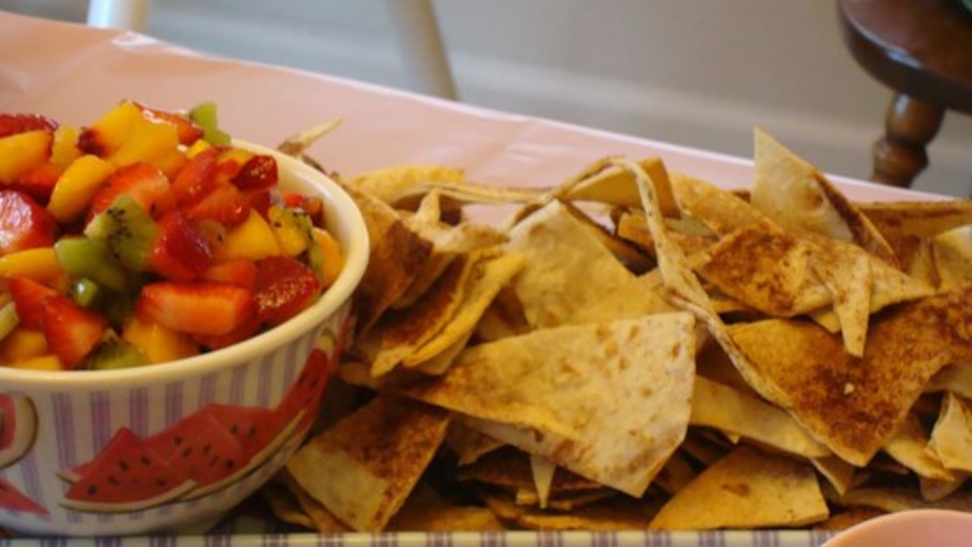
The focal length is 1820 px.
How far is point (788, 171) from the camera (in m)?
0.634
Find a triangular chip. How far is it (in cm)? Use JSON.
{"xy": [580, 393], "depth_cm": 57.3}
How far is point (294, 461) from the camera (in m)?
0.565
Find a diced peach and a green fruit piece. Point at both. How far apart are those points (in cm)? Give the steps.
Diced peach: at (158, 341), depth ≈ 50.7 cm
Green fruit piece: at (125, 231), depth ≈ 51.0 cm
Offset in the image plane ≈ 3.2 cm
Depth offset = 51.0 − 50.7 = 0.3 cm
Distance = √(offset in the image plane² + depth offset²) = √(3.2² + 0.3²) = 3.2 cm
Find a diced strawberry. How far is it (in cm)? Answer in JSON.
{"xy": [197, 306], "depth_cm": 50.2}
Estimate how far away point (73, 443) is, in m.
0.504
